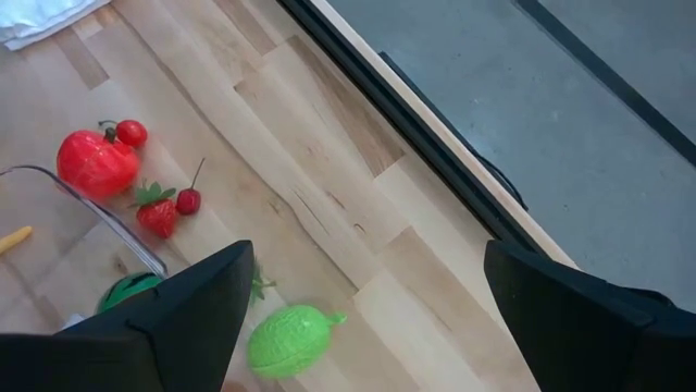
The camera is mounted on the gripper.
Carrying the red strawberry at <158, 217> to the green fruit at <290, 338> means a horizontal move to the right in the frame.
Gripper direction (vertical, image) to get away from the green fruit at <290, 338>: up.
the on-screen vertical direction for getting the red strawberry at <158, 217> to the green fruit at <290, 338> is down
